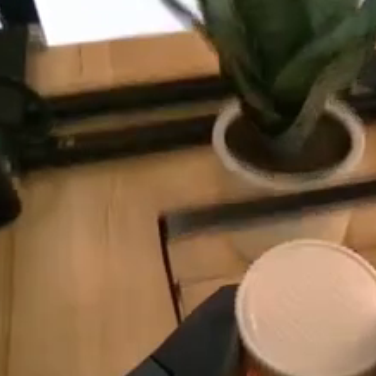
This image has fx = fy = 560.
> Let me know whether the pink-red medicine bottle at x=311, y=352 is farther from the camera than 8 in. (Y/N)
N
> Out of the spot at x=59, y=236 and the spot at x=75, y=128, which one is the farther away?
spot at x=75, y=128
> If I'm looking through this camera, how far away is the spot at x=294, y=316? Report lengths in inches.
3.3
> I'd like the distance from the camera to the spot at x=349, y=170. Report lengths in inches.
12.8
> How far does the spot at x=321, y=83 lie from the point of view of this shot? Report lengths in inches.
11.0
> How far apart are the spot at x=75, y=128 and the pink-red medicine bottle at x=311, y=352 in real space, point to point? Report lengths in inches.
16.0
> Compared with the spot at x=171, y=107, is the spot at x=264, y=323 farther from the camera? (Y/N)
N
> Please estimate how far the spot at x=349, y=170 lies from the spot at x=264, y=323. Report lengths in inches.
10.2
